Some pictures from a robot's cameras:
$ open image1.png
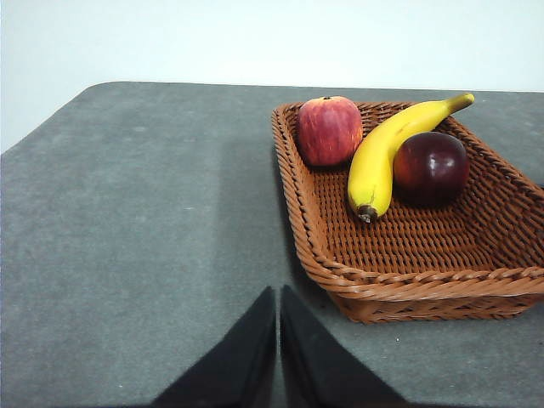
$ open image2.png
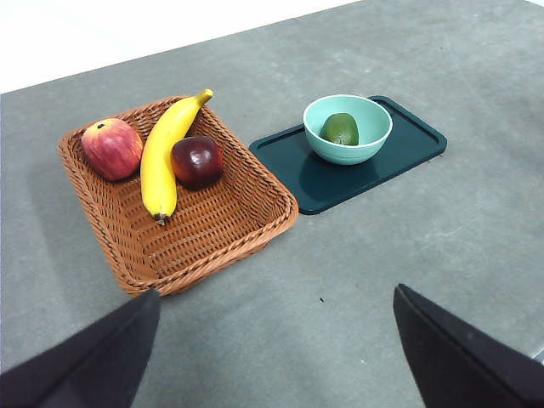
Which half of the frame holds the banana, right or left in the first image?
Right
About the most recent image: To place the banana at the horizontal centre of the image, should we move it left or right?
Right
